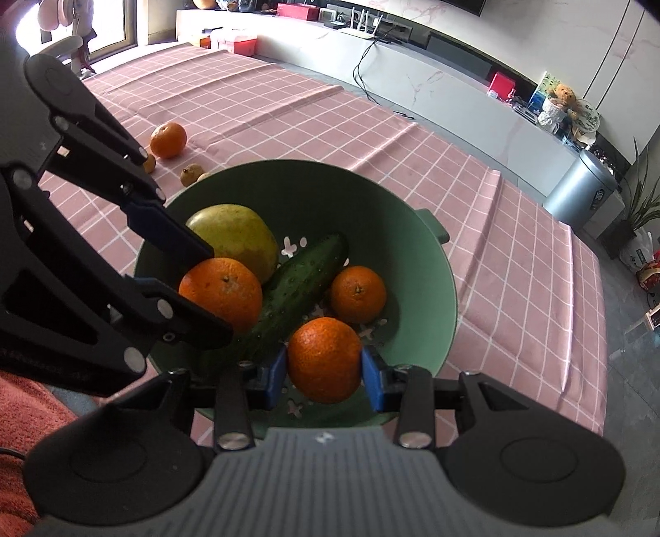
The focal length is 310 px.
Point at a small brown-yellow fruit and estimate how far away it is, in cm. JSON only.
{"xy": [191, 172], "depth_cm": 28.0}
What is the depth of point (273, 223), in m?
0.252
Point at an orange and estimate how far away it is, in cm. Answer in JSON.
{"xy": [324, 349], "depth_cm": 13.7}
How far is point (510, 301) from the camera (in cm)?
29.5
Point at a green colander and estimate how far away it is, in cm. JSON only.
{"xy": [303, 200], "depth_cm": 24.3}
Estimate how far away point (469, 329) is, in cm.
26.4
